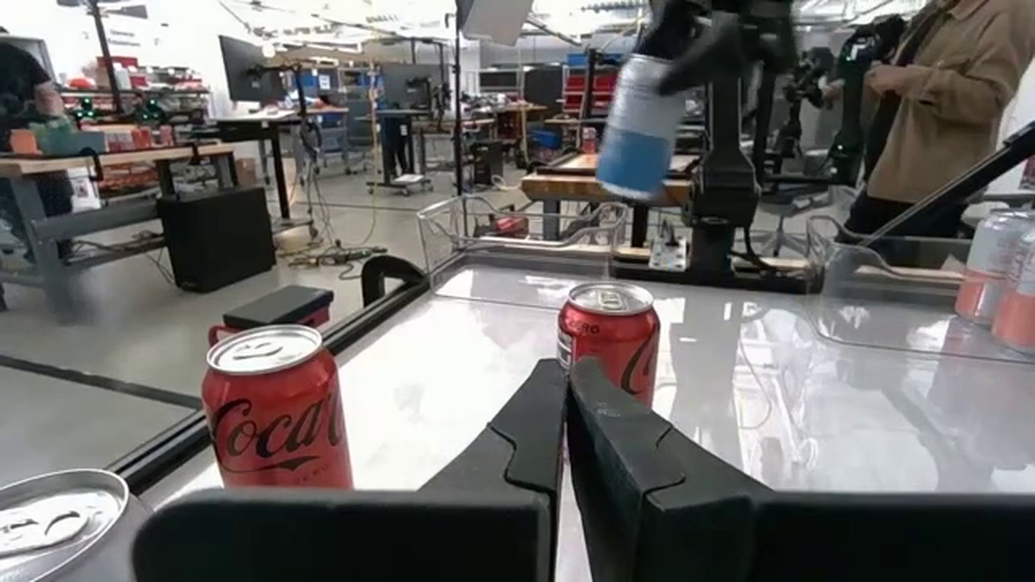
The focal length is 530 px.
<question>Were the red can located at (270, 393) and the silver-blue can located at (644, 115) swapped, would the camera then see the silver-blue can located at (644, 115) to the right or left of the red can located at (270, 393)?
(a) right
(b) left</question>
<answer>b</answer>
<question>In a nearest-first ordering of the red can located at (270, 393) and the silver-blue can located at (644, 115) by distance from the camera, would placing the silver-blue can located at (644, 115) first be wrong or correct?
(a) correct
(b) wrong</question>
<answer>b</answer>
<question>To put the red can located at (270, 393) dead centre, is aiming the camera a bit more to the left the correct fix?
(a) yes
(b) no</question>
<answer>a</answer>
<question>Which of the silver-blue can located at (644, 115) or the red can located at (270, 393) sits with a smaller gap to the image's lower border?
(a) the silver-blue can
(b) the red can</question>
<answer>b</answer>
